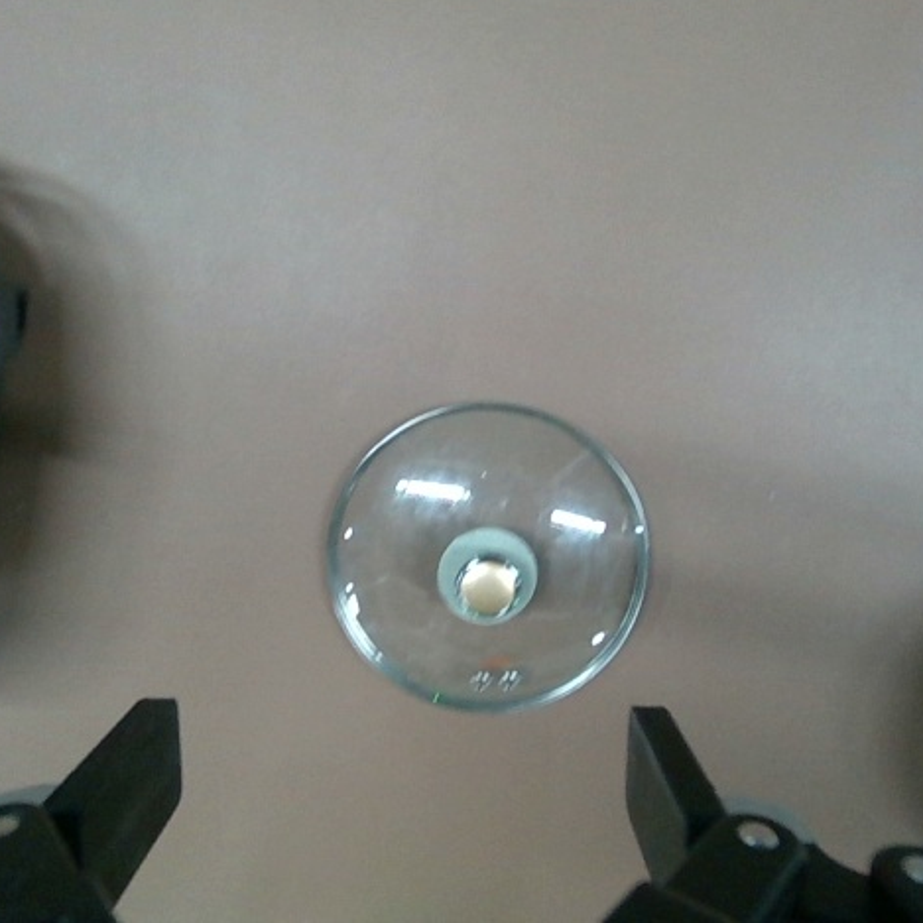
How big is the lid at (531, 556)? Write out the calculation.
Actual size ≈ 24.0 cm
Endpoints: (329, 556), (648, 556)
Size in the image = 648 - 329 = 319 px
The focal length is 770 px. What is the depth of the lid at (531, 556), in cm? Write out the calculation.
Distance = focal length * actual size / size in the image = 770 * 24.0 / 319 = 57.9 cm
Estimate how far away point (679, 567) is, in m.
0.574
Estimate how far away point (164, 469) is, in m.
0.575
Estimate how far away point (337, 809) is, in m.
0.614
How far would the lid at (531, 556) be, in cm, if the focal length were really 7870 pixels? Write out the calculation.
Distance = focal length * actual size / size in the image = 7870 * 24.0 / 319 = 592.1 cm
